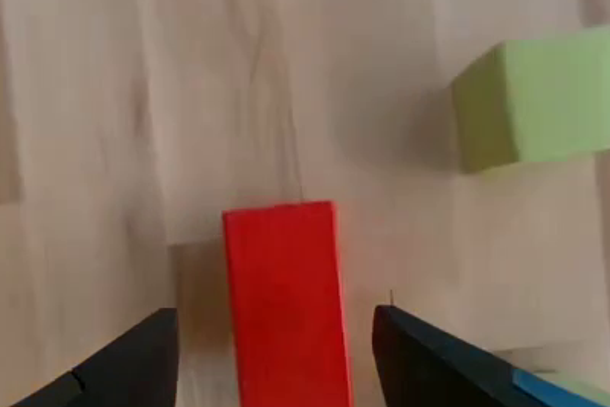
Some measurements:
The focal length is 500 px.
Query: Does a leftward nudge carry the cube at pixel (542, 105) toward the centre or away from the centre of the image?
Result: toward the centre
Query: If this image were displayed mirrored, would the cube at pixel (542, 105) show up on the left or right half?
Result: left
